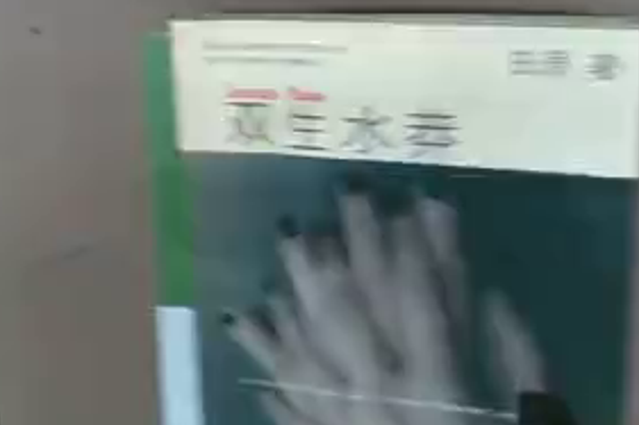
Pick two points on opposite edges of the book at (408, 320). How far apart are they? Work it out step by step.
Real size: about 18.6 cm
Edges: (158, 320), (628, 320)
Size in the image = 628 - 158 = 470 px
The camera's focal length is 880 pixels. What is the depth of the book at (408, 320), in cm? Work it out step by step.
Distance from the camera = focal length * real size / size in the image = 880 * 18.6 / 470 = 34.8 cm
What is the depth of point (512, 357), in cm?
31.8
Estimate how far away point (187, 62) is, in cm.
32.7
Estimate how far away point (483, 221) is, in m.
0.31
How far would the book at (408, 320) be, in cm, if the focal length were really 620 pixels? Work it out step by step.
Distance from the camera = focal length * real size / size in the image = 620 * 18.6 / 470 = 24.5 cm
